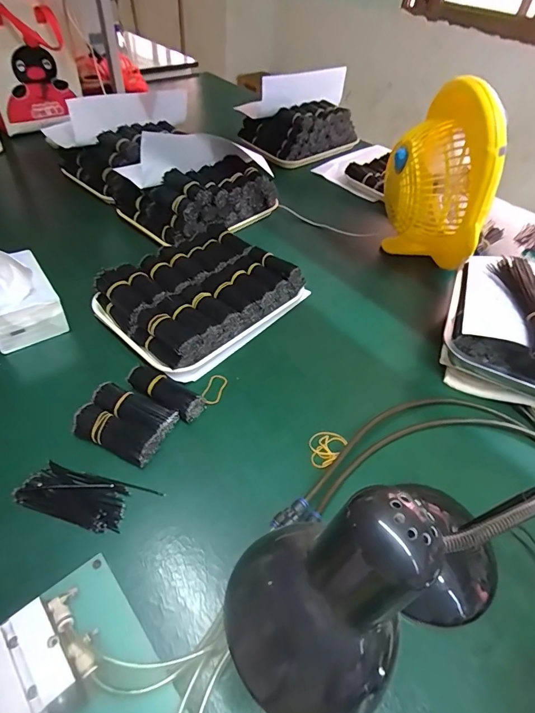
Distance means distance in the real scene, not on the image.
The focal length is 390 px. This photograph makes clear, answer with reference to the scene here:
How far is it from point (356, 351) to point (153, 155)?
0.481 metres

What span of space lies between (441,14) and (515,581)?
2.773 metres

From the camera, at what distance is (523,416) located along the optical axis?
53.7 cm

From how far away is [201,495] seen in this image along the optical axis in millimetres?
437

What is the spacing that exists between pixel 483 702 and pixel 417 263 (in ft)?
2.214

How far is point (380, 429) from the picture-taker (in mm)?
510

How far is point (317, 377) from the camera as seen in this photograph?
573 millimetres

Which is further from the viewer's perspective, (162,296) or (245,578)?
(162,296)

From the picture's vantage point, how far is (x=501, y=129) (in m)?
0.560

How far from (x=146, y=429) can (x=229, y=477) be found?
4.39 inches

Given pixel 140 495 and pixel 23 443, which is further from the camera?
pixel 23 443

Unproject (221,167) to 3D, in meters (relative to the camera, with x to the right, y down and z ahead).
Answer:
(-0.094, -0.392, 0.806)

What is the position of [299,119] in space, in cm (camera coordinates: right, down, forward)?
(7.8, -58.7, 96.4)

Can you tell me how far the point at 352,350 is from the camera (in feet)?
2.023

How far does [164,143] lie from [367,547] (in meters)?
0.690

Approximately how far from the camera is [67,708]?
294 mm

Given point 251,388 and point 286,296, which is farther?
point 286,296

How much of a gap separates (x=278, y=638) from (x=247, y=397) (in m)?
0.330

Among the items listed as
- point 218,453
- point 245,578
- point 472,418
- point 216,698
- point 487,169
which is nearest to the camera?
point 245,578

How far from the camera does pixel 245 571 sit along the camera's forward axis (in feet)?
0.837

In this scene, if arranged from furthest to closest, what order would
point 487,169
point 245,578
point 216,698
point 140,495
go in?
point 487,169, point 140,495, point 216,698, point 245,578

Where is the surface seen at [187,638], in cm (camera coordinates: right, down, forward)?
(-7.1, 25.2, 34.8)

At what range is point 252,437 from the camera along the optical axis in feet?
1.629
